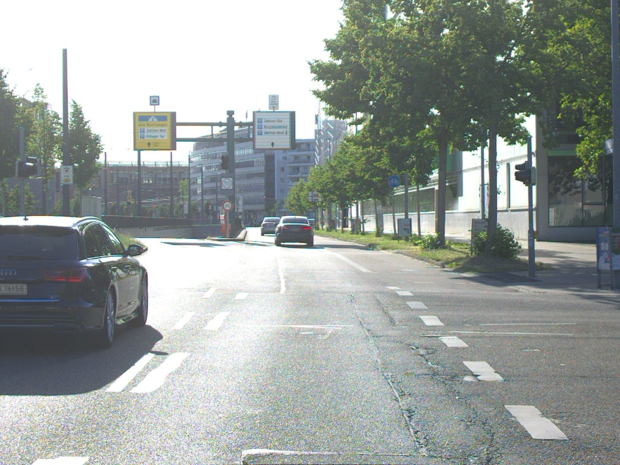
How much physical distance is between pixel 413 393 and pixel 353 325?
21.7 feet

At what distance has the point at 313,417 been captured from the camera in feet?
32.4

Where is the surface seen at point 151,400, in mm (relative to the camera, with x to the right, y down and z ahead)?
(-1269, 1333, 10618)

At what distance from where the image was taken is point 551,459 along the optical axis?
331 inches

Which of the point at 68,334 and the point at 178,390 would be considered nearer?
the point at 178,390

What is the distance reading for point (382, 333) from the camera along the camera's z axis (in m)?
16.7

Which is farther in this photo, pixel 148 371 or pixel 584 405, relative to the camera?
pixel 148 371

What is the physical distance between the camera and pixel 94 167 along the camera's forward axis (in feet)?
224

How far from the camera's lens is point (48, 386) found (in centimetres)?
1149

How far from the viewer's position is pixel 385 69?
38.5 m

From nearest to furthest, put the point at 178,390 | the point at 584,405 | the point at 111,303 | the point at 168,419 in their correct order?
the point at 168,419, the point at 584,405, the point at 178,390, the point at 111,303

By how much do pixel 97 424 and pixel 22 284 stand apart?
148 inches

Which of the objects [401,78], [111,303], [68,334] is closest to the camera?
[68,334]

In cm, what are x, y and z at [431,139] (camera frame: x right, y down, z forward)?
(442, -336, 4849)

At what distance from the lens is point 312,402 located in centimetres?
1052

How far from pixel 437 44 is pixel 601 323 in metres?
20.2

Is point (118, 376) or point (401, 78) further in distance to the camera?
point (401, 78)

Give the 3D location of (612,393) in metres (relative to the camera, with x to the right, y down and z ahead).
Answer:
(2.60, 1.37, 11.41)

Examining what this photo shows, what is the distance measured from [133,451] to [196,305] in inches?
503

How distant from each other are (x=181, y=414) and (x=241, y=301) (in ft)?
40.2

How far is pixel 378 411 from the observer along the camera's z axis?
1016 cm

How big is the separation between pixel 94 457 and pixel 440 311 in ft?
39.9

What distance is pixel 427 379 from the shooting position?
40.1ft
